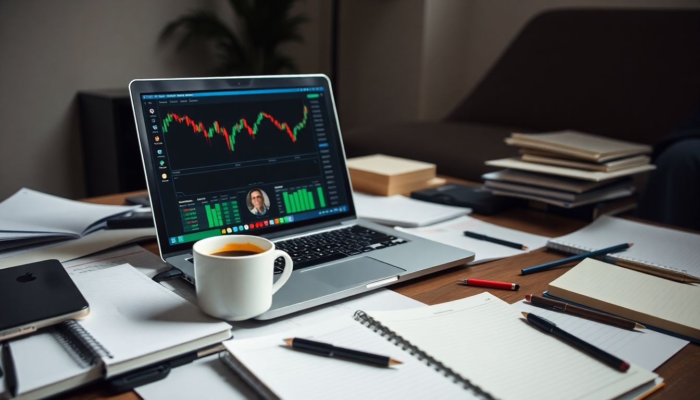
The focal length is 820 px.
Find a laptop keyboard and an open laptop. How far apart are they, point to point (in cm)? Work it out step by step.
Laptop keyboard: pixel (332, 246), depth ~ 97.9 cm
Open laptop: pixel (269, 184), depth ~ 100.8 cm
Difference across the image ~ 10.7 cm
Depth difference = 100.8 - 97.9 = 2.9 cm
Straight-line distance = sqrt(difference across the image**2 + depth difference**2) = sqrt(10.7**2 + 2.9**2) = 11.1 cm
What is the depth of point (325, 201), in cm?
105.9
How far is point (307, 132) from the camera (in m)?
1.063
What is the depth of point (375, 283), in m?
0.880
